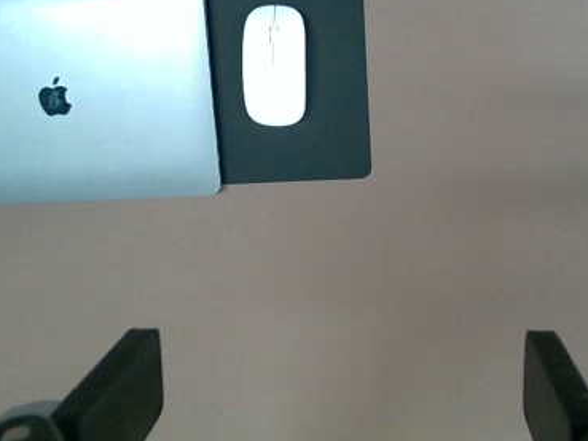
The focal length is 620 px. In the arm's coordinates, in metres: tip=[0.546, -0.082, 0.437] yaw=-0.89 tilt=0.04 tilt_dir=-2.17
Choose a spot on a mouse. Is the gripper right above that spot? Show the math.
Mouse: at (274, 62)
Where the gripper would land: (366, 137)
Offset right in the image ≈ -0.083 m
Offset up in the image ≈ 0.074 m
Image right, in the arm's axes = (cos(yaw), sin(yaw)) = (cos(-0.89), sin(-0.89)) = (0.629, -0.777)
Image up, in the arm's axes = (-sin(yaw), cos(yaw)) = (0.777, 0.629)
Move = offset right × image right + offset up × image up = -0.083 × (0.629, -0.777) + 0.074 × (0.777, 0.629) = (0.005, 0.111) m
Goal = tip + move = (0.546, -0.082) + (0.005, 0.111) = (0.551, 0.029) m
Length of the move = √(0.005² + 0.111²) = 0.111 m
Lined up (within 0.02 m)? 0.111 ≥ 0.02, so no
